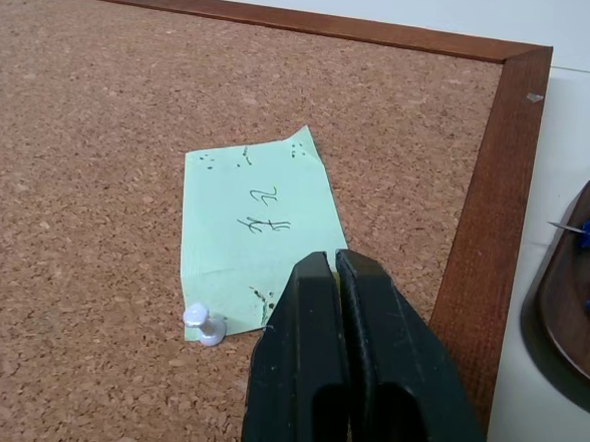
Question: How far does the camera sit from the surface at (x=268, y=154), in centimetres? No need to be exact. Reply in plain English.
Answer: 15cm.

Question: Compute the depth of the surface at (x=183, y=300) in camera coordinates. I need it in centimetres. No need to be exact. Reply in plain English.
Answer: Approximately 11cm.

Question: What's the as-the-crow-flies distance from the green note at pixel (x=258, y=229) to the surface at (x=502, y=426), in centimetres? No need to be exact. Reply in plain English.
Answer: 8cm or so.

Question: Okay, the green note at pixel (x=258, y=229) versus the surface at (x=297, y=74): which one's closer to the camera? Reply in plain English.
Answer: The green note at pixel (x=258, y=229), it seems.

Question: Report the point-to-point distance between the surface at (x=107, y=189) and the surface at (x=268, y=154). I need it in centimetres. No need to be exact. Reply in plain English.
Answer: Just about 6cm.

Question: Can you tell how far the surface at (x=490, y=92) is from the camera, in centimetres? No need to be exact. Reply in plain English.
Answer: Depth: 16cm.

